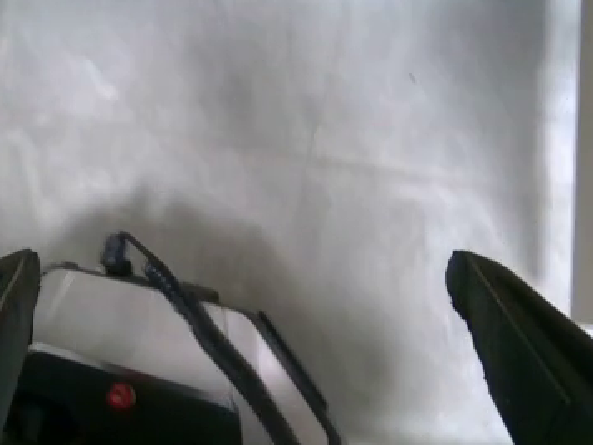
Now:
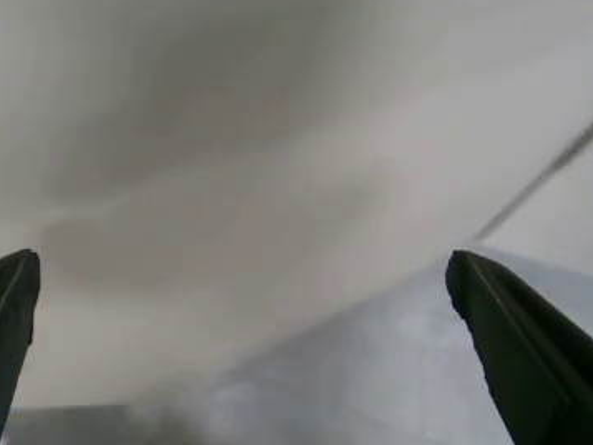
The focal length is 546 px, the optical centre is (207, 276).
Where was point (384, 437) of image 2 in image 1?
[495, 196]
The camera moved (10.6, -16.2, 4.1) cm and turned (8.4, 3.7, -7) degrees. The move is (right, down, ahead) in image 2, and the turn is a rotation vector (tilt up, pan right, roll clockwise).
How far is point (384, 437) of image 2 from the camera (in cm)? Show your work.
Match in image 1: (495, 196)
Lens distortion: small
Without the rotation = (495, 196) rotated by (-8.4, -3.7, 7) degrees = (452, 310)
Shift in y = 310 - 437 = -127 px
Pixels from centre = 310 - 276 = 34 px
Depth = (focal length · move down - pixels from centre · move ahead) / shift = (546 · (-16.2) - 34 · 4.1) / (-127) = (-8845.2 - 139.4) / (-127) = -8984.6 / (-127) = 70.7 cm
